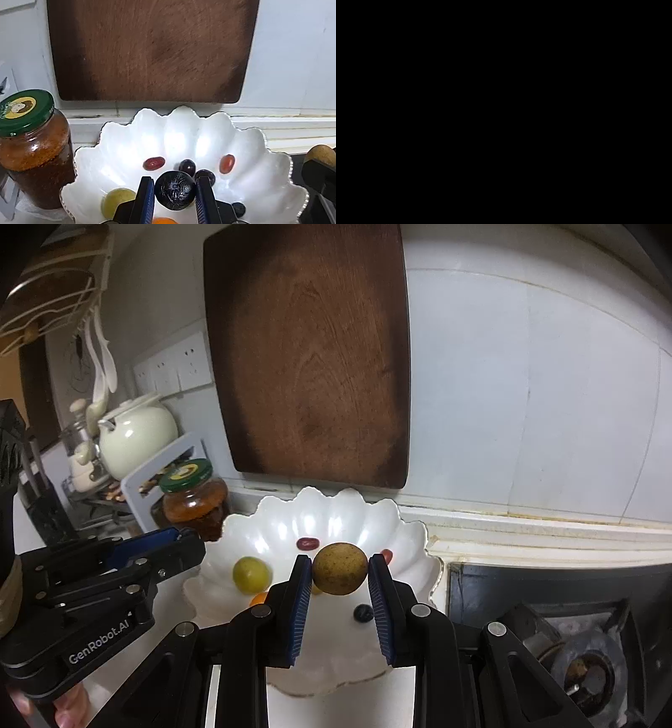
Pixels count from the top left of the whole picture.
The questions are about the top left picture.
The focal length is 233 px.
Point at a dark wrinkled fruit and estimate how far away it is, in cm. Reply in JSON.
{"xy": [174, 190], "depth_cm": 11.5}
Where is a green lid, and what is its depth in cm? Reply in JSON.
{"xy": [22, 113], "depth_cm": 20.9}
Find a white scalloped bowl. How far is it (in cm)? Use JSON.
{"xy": [253, 139], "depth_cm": 33.2}
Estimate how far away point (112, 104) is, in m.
0.366
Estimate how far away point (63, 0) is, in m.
0.232
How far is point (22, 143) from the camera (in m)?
0.206
